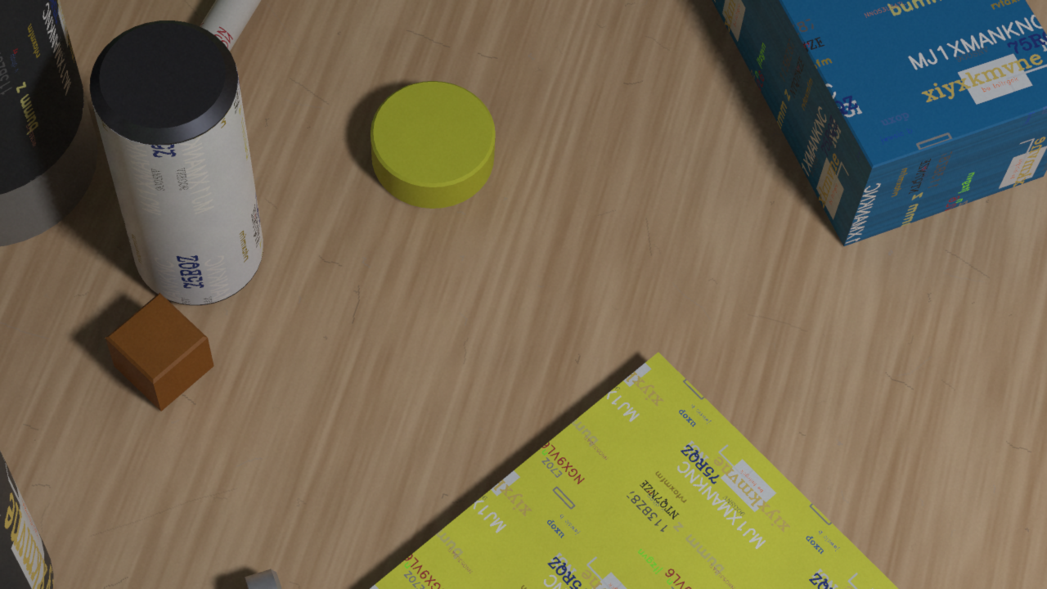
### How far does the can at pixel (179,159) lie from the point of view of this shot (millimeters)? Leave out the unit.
752

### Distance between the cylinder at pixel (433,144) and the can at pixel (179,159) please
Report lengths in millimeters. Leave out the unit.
149

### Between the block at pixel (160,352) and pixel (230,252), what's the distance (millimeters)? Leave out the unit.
48

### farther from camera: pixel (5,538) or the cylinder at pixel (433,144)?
cylinder at pixel (433,144)

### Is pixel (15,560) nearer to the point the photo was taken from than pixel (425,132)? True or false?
True.

